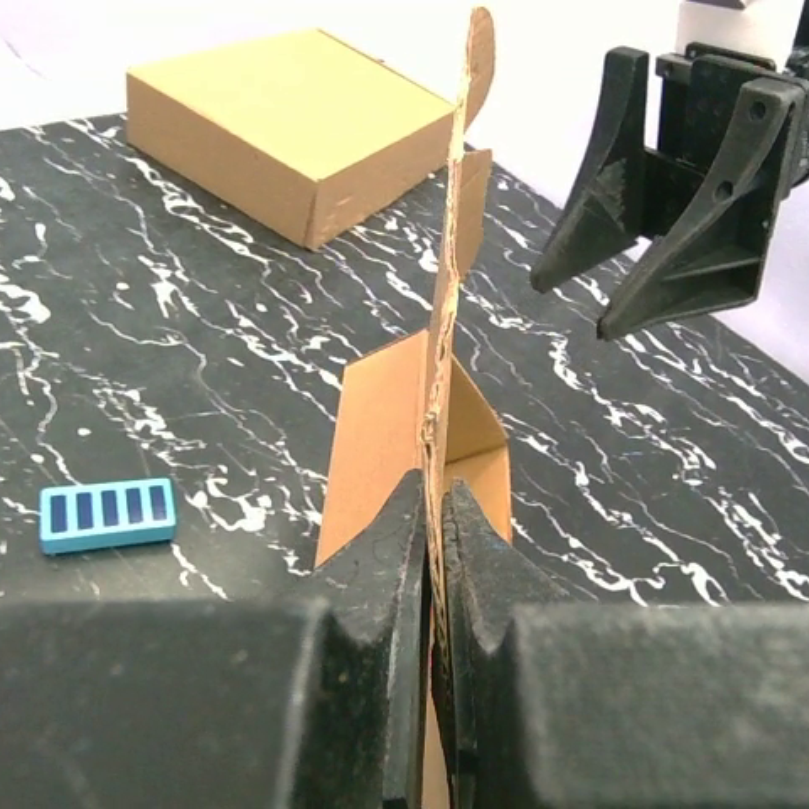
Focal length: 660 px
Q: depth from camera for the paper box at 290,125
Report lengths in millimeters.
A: 532 mm
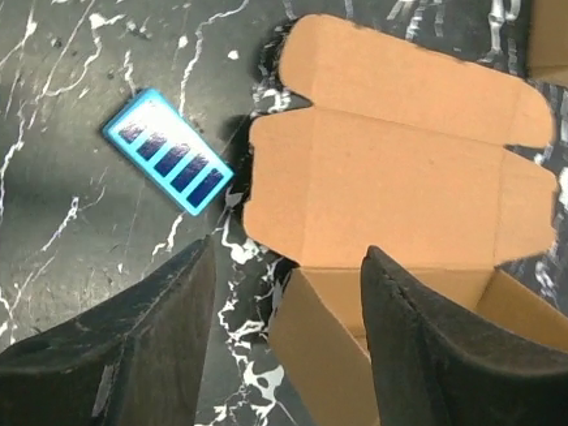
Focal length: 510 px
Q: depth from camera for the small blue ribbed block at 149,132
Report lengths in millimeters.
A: 228 mm
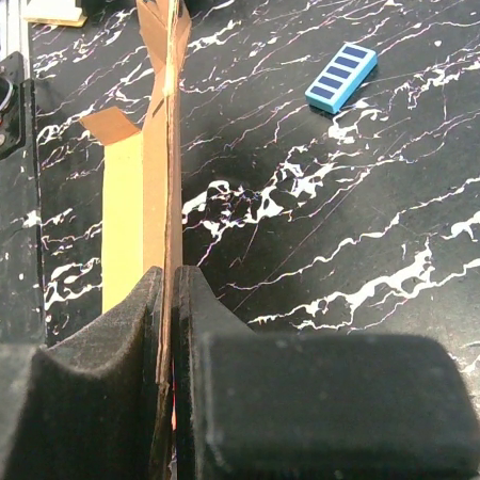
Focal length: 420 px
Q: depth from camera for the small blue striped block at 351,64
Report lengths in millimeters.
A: 342 mm
